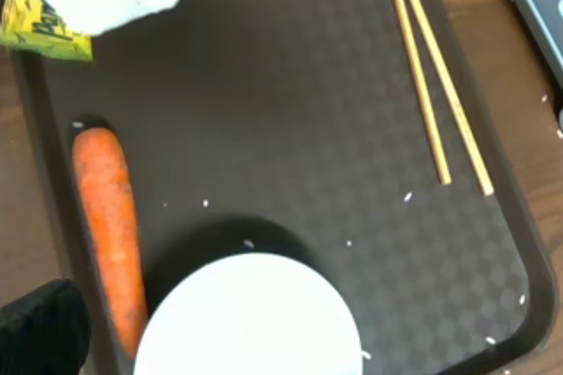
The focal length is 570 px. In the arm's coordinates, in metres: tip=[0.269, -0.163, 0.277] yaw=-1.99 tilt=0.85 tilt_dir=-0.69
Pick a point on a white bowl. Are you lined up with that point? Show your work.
White bowl: pixel (248, 351)
Spot straight below the gripper: (223, 314)
Error right in the image ≈ 0.018 m
Error up in the image ≈ -0.020 m
Image right, in the arm's axes = (cos(yaw), sin(yaw)) = (cos(-1.99), sin(-1.99)) = (-0.407, -0.913)
Image up, in the arm's axes = (-sin(yaw), cos(yaw)) = (0.913, -0.407)
Move = error right * image right + error up * image up = 0.018 * (-0.407, -0.913) + (-0.020) * (0.913, -0.407) = (-0.026, -0.008) m
New position = tip + move = (0.269, -0.163) + (-0.026, -0.008) = (0.243, -0.171) m
Distance to move = sqrt((-0.026)^2 + (-0.008)^2) = 0.027 m
Lined up (within 0.02 m)? 0.027 >= 0.02, so no
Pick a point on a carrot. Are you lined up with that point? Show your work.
Carrot: pixel (97, 149)
Spot straight below the gripper: (223, 314)
Error right in the image ≈ -0.080 m
Error up in the image ≈ 0.089 m
Image right, in the arm's axes = (cos(yaw), sin(yaw)) = (cos(-1.99), sin(-1.99)) = (-0.407, -0.913)
Image up, in the arm's axes = (-sin(yaw), cos(yaw)) = (0.913, -0.407)
Move = error right * image right + error up * image up = -0.080 * (-0.407, -0.913) + 0.089 * (0.913, -0.407) = (0.114, 0.037) m
New position = tip + move = (0.269, -0.163) + (0.114, 0.037) = (0.383, -0.126) m
Distance to move = sqrt(0.114^2 + 0.037^2) = 0.120 m
Lined up (within 0.02 m)? 0.120 >= 0.02, so no
